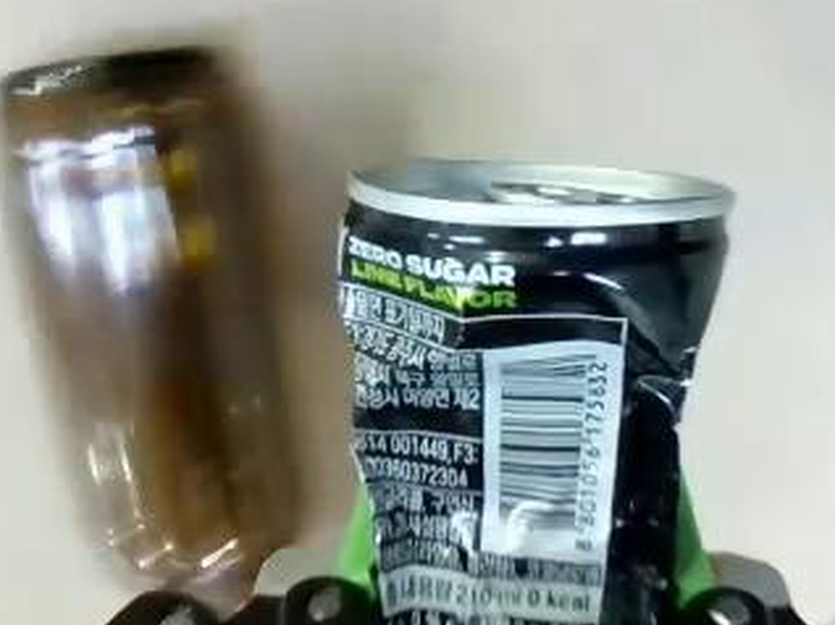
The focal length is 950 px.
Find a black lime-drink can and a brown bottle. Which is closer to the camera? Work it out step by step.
Black lime-drink can: pixel (521, 300), depth ≈ 10.3 cm
Brown bottle: pixel (129, 174), depth ≈ 17.1 cm
Depths: 10.3 < 17.1
Answer: black lime-drink can
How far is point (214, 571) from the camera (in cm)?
19.8
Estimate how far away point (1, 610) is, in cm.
24.9
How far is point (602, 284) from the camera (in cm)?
10.2
